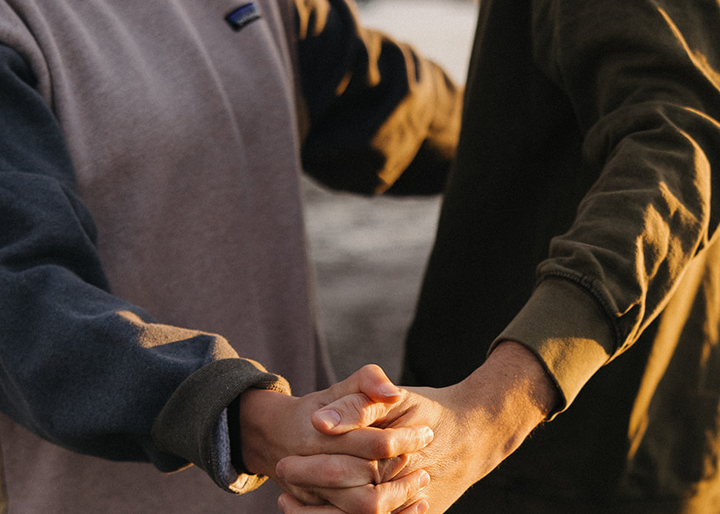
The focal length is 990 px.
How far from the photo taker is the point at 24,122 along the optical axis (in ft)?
3.99

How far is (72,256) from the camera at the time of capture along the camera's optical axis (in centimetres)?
113

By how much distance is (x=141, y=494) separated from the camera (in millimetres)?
1502

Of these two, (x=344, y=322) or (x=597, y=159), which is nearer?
(x=597, y=159)

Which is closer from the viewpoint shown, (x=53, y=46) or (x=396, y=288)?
(x=53, y=46)

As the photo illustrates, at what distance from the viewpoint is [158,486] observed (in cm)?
152

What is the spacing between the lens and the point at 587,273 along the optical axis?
1.08 m

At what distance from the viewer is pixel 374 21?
61583 mm

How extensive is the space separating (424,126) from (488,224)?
495 millimetres

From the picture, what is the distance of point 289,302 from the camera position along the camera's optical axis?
5.48 ft

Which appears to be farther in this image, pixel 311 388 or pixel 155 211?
pixel 311 388

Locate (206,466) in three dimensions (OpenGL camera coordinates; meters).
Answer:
(-0.15, -0.21, -1.00)

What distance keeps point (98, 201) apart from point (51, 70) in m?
0.19

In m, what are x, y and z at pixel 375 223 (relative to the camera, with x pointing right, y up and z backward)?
(0.17, 0.36, -10.58)

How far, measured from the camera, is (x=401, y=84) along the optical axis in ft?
6.29

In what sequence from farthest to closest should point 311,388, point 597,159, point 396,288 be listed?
point 396,288 > point 311,388 > point 597,159

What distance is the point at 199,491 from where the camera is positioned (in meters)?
1.55

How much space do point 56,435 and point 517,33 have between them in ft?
2.81

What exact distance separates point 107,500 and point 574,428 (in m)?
0.70

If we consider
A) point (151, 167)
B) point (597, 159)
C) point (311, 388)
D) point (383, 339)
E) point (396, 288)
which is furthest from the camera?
point (396, 288)

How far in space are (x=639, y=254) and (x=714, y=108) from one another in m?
0.24

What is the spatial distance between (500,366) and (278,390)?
25 centimetres

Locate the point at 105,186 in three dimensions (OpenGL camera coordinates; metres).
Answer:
(-0.36, 0.10, -1.39)
